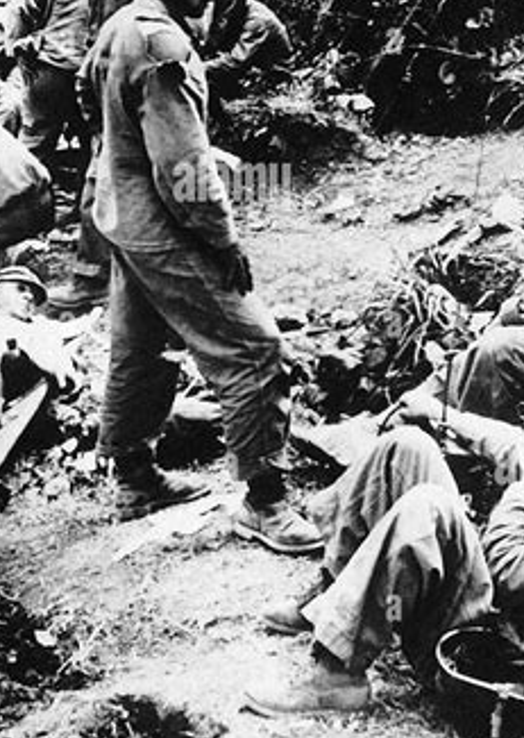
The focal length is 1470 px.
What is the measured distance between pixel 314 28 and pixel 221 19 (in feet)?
3.31

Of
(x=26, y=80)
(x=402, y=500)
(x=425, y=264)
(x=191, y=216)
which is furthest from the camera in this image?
(x=26, y=80)

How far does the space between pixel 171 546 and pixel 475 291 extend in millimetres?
1678

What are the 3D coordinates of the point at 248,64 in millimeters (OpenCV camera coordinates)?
(-66, -1491, 7148)

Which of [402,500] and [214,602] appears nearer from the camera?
[402,500]

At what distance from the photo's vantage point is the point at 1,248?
22.0ft

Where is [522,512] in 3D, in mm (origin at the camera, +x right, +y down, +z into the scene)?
(690, 375, 3966)

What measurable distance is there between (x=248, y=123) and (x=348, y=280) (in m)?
1.49

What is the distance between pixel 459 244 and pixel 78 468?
1.84 metres

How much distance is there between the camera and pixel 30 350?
5652 mm

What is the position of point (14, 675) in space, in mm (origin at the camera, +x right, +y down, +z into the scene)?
(-732, 902, 4445)

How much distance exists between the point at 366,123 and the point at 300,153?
39 centimetres

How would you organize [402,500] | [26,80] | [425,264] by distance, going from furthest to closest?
1. [26,80]
2. [425,264]
3. [402,500]

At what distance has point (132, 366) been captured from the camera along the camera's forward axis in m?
4.93

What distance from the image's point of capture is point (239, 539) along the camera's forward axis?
4.85m

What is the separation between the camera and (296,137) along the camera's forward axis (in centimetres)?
738

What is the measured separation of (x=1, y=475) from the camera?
530 centimetres

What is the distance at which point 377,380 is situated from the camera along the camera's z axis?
545 cm

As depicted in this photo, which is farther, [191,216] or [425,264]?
[425,264]

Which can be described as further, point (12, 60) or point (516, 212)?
point (12, 60)

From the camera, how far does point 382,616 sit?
12.7 feet

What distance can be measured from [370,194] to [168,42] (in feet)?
9.02

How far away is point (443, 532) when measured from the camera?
3762mm
